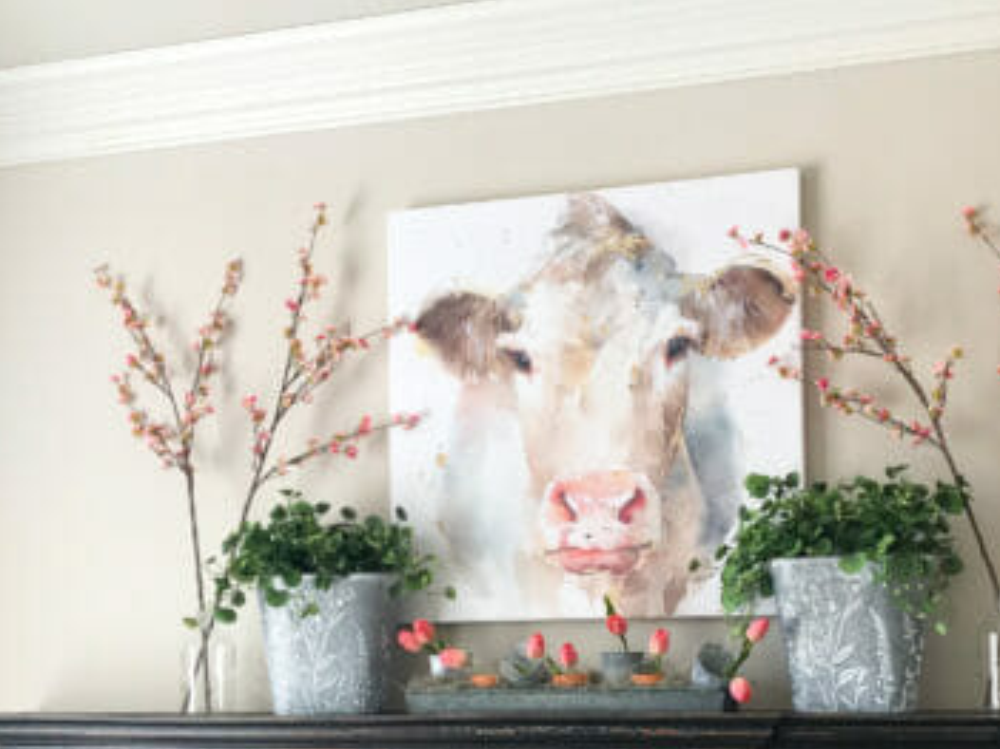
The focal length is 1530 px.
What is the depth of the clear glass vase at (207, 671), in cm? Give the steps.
Edge pixels: (214, 628), (211, 712)
Physical span ≈ 16.4 cm
Apparent span = √((214 - 211)² + (712 - 628)²) = 84 px
Depth = focal length × physical span / apparent span = 1530 × 16.4 / 84 = 298.7 cm
